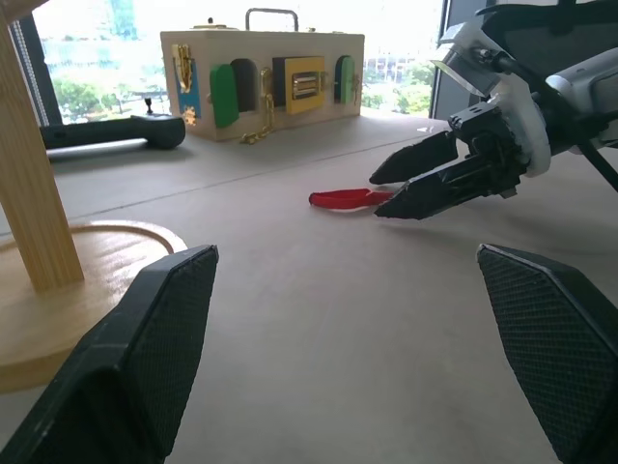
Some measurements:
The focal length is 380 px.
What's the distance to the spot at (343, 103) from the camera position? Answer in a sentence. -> It's about 60.3cm away.
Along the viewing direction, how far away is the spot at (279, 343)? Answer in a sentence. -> It's 15.8cm away.
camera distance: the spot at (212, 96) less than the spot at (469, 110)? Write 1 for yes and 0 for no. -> 0
